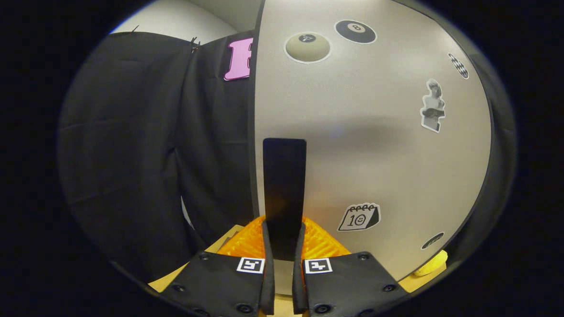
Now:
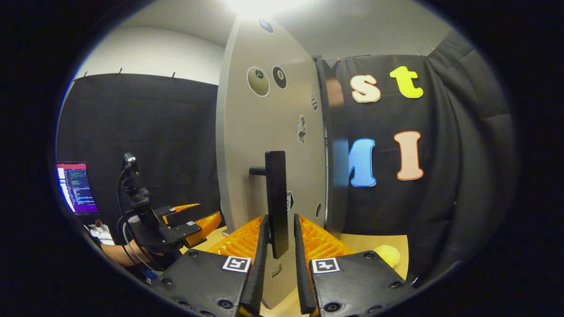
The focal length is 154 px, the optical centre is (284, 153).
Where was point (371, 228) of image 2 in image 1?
hidden
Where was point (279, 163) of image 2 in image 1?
moved
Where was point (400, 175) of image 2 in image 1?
hidden
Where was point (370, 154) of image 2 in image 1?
hidden
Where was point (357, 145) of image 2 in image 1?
hidden
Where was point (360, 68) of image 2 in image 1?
hidden
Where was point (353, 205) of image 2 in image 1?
hidden
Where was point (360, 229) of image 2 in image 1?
hidden
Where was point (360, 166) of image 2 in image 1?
hidden
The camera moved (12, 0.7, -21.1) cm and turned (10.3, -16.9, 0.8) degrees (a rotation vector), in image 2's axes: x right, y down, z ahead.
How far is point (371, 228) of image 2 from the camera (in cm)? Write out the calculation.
Same point in image 1: hidden, so can't triangulate
Estimated depth ≈ 73.3 cm
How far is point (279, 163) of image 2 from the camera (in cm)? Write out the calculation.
Same point in image 1: it moved, so can't triangulate
Estimated depth ≈ 14.3 cm
